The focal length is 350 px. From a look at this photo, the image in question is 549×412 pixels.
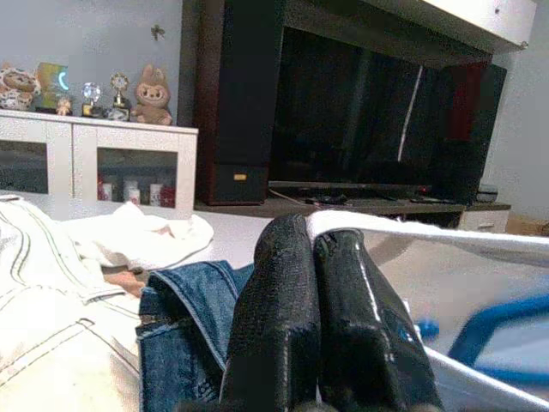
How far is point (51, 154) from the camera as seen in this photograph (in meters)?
1.03

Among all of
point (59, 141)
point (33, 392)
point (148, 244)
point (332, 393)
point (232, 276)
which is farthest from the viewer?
point (59, 141)

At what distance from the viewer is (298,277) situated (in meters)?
0.06

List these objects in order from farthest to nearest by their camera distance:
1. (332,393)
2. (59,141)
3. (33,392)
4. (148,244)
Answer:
(59,141), (148,244), (33,392), (332,393)

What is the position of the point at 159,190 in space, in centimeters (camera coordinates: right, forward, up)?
(-43.0, 126.2, 5.8)

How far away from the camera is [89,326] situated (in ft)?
0.66

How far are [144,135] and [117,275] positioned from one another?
2.890 ft

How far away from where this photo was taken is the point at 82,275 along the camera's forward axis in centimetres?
30.9

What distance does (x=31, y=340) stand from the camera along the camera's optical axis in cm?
17.5

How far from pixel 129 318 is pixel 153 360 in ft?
0.20

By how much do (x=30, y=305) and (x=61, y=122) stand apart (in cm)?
99.5

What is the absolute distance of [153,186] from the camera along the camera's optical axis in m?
1.25

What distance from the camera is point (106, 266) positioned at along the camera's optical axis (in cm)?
40.2

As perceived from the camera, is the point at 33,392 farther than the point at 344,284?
Yes

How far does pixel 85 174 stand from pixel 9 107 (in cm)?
42.6

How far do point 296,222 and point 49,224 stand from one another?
0.34m

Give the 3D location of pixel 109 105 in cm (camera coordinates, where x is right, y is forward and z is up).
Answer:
(-66.8, 137.6, 40.0)

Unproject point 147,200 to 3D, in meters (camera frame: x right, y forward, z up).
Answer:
(-0.468, 1.256, 0.021)

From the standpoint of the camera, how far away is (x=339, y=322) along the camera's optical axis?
6.1cm

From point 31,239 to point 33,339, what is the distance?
155mm

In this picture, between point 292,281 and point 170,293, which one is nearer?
point 292,281

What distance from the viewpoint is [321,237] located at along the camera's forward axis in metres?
0.08
